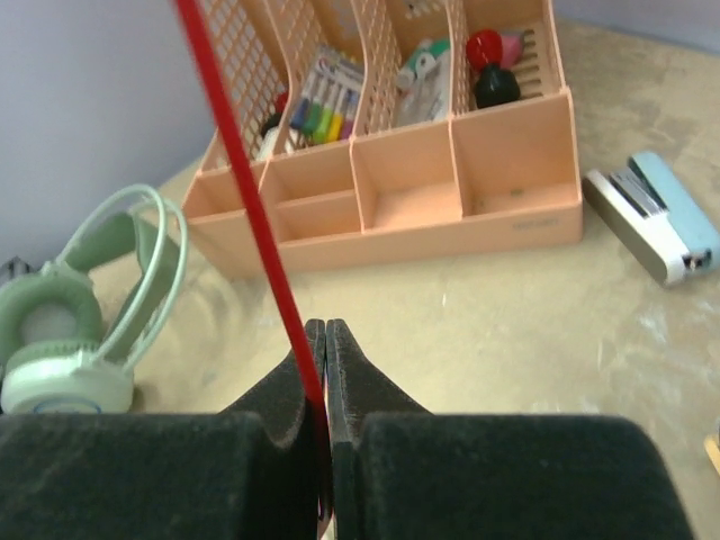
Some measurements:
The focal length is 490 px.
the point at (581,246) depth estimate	37.3 centimetres
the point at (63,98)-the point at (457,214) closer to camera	the point at (457,214)
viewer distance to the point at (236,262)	45.8 centimetres
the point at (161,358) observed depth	45.7 centimetres
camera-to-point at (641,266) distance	34.8 centimetres
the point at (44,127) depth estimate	59.7 centimetres
